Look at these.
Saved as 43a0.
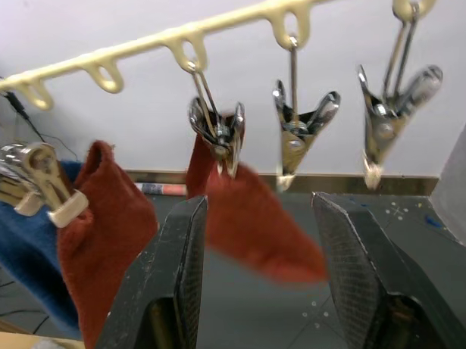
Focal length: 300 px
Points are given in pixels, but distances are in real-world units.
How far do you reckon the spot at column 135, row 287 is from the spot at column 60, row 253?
~5.1 in
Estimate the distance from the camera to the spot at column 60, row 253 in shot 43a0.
~6.6 in
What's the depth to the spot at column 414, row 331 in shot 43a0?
~2.3 in
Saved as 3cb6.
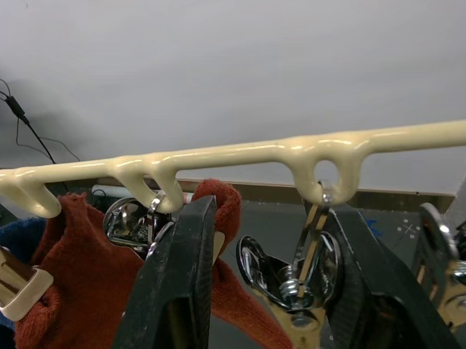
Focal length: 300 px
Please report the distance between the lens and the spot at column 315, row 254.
~3.3 in
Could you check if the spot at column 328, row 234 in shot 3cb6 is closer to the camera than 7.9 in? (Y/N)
Y
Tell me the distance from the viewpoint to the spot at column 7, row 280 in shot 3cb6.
~4.3 in
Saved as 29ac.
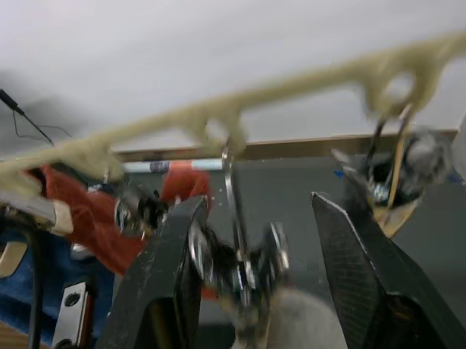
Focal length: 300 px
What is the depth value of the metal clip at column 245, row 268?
~3.3 in
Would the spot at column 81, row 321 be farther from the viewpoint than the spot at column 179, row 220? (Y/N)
Y
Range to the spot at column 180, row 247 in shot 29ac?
~2.8 in
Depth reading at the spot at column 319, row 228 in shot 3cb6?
~3.3 in
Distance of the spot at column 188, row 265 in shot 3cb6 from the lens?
~2.6 in
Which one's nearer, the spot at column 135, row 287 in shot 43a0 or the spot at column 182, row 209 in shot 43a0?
the spot at column 135, row 287 in shot 43a0
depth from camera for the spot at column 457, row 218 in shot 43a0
~36.0 in
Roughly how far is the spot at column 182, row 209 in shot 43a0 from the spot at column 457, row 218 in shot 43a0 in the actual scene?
~43.3 in
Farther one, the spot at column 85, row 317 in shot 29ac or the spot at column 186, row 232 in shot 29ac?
the spot at column 85, row 317 in shot 29ac
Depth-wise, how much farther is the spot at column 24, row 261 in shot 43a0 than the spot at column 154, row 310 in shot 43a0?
~5.3 in
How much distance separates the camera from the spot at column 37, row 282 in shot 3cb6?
~4.5 in
